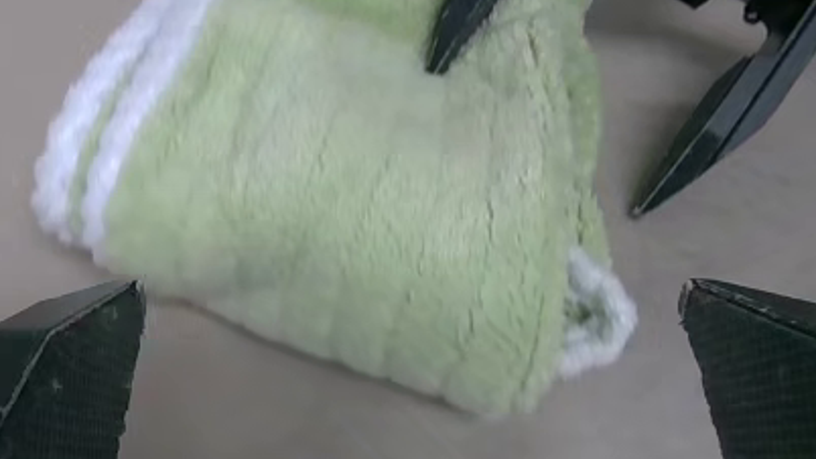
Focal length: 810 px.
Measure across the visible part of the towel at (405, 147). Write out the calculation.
True span ~ 13.5 cm
Edges: (107, 40), (602, 218)
Span in pixels = sqrt((602 - 107)**2 + (218 - 40)**2) = 526 px
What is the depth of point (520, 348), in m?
0.170
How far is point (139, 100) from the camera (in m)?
0.189
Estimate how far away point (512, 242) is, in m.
0.174
